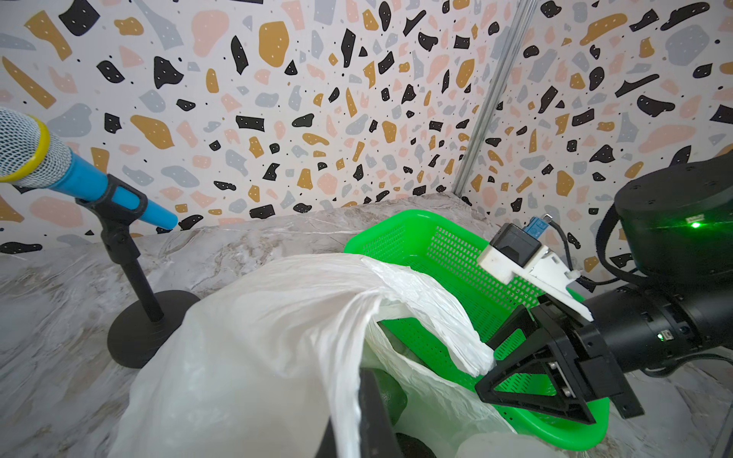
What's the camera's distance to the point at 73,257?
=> Maybe 42.9 cm.
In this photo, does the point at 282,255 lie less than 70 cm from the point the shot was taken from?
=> yep
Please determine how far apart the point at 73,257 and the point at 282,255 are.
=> About 33.7 cm, straight-line.
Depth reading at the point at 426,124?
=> It's about 71.6 cm away.
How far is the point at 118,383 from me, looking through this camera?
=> It's 30.5 cm away.
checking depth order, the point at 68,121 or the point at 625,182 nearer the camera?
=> That's the point at 68,121.
